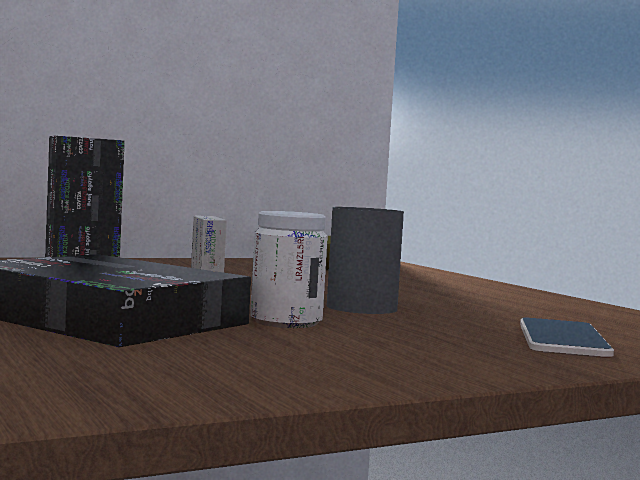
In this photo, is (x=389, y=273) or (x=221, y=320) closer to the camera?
(x=221, y=320)

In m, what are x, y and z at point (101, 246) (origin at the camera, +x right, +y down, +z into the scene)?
(-0.275, 0.008, 1.108)

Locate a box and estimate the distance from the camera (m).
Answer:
[120, 298], 0.691 m

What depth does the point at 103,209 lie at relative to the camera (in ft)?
3.63

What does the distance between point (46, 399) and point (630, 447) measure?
3137mm

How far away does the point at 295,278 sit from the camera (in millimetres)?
813

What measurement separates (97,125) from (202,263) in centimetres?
37.0

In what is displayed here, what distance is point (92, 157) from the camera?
3.581ft

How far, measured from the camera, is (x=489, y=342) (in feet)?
2.66

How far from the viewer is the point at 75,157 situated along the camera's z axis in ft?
3.54

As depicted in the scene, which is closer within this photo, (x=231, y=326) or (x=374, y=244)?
(x=231, y=326)

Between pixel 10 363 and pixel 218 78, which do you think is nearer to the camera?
pixel 10 363

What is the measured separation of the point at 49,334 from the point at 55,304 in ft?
0.08

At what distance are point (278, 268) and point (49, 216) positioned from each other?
41.1 cm

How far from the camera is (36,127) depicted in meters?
1.28

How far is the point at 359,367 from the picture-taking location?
67.3cm

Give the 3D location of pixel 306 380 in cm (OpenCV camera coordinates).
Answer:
(-1.0, 9.9, 62.2)

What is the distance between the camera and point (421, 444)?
10.428 feet
